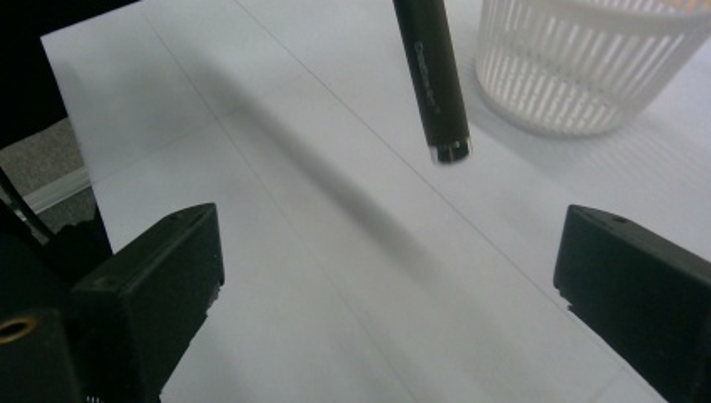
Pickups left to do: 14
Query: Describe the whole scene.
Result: A dark, pen-like cylinder is seen above a pale surface marked with thin straight lines, with a white slotted basket at the upper right. The black jaws of a gripper come in from the left and right edges. A dark area and a bit of grey floor show at the far left.
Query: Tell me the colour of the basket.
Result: The basket is white.
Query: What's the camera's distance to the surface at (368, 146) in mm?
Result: 274mm
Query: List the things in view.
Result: There is a white slotted basket, a dark pen-like cylinder, a pale tabletop and the two black gripper jaws.
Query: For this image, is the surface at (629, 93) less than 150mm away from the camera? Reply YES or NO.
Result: NO
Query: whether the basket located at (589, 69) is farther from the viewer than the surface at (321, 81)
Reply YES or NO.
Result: NO
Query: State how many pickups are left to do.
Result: There are 14 pickups left to do.
